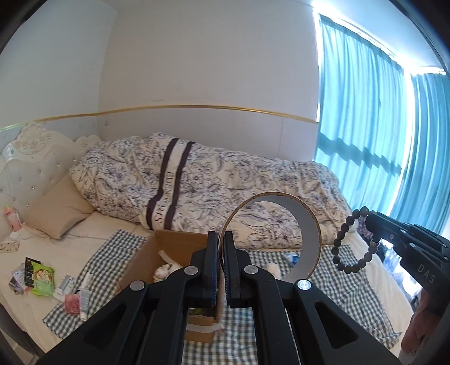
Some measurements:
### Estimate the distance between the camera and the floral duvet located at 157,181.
89.3 cm.

